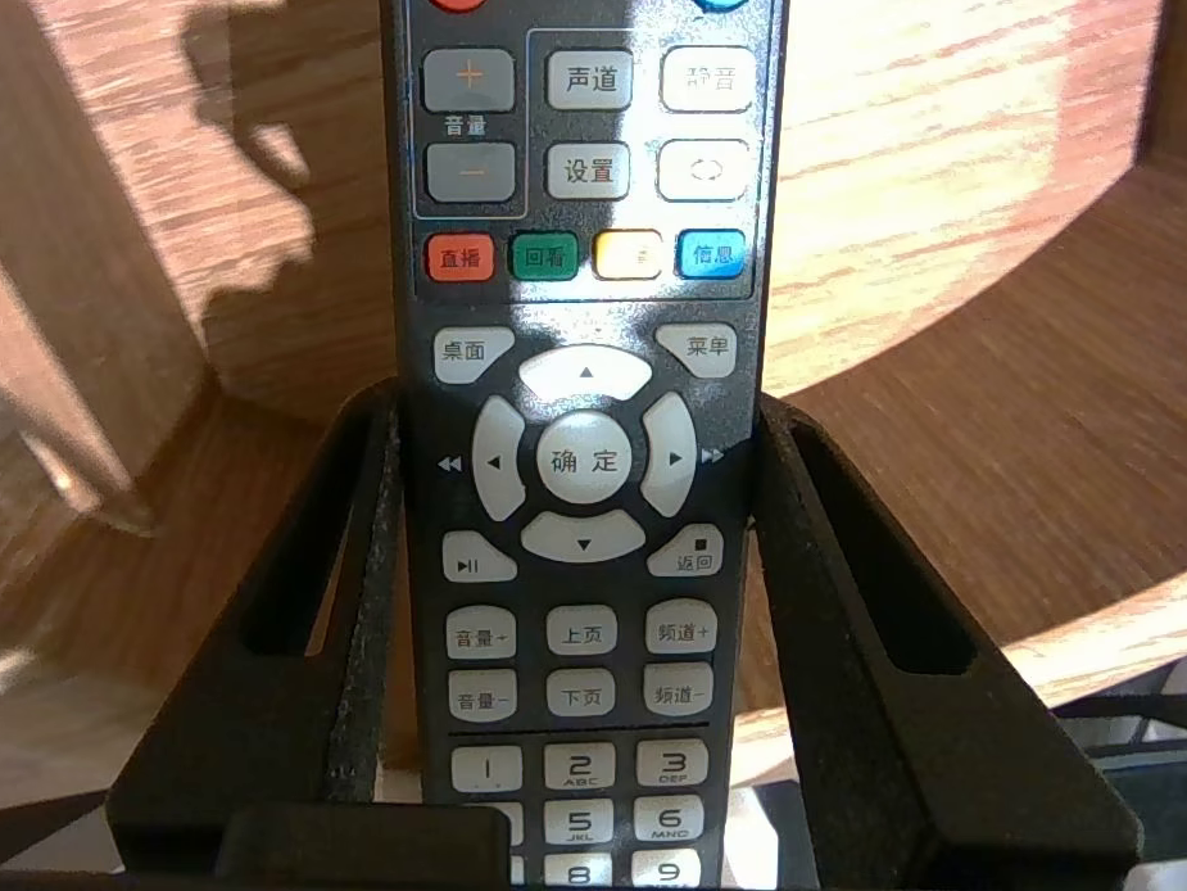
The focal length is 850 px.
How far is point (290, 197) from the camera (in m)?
0.206
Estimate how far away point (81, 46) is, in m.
0.185
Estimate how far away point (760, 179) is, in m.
0.094
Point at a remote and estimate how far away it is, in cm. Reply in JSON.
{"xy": [580, 77], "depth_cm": 8.9}
